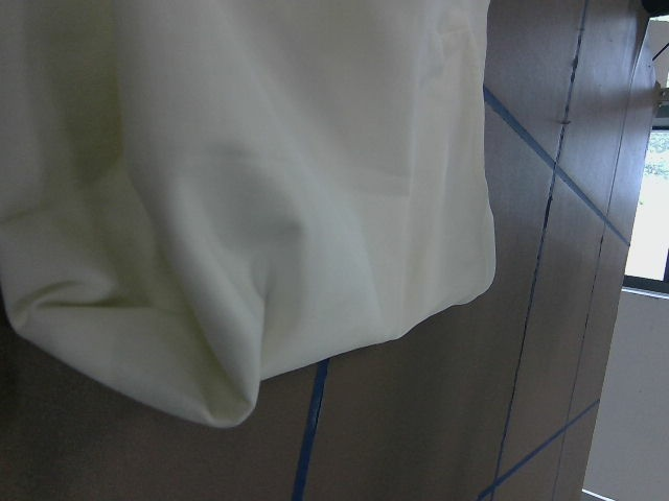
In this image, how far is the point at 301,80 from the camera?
0.22 m

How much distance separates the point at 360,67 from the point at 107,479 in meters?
0.21

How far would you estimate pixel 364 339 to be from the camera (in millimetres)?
270

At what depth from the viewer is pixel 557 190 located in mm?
620

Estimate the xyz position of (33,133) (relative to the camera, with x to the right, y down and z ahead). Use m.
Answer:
(-0.088, -0.035, 0.142)

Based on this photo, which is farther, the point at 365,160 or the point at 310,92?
the point at 365,160

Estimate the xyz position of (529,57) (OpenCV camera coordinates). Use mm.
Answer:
(187, -189, 468)

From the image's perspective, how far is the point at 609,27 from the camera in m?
0.72

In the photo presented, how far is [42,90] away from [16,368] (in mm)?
85

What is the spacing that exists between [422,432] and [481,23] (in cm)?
32.5

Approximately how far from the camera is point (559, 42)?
535 mm

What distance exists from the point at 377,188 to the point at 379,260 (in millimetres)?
47

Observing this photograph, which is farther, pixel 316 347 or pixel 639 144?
pixel 639 144

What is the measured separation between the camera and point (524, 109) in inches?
18.77

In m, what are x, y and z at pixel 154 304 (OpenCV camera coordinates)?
(-0.066, 0.019, 0.179)

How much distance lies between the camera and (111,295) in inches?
6.60

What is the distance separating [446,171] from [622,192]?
865 millimetres

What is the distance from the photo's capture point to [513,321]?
0.55 meters

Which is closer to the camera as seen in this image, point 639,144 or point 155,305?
point 155,305

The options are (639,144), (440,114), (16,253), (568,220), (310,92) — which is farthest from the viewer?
(639,144)

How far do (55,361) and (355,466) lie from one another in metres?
0.22

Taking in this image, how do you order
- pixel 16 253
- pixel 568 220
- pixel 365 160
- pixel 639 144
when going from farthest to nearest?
pixel 639 144 > pixel 568 220 > pixel 365 160 > pixel 16 253

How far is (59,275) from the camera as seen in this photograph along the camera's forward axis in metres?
0.15
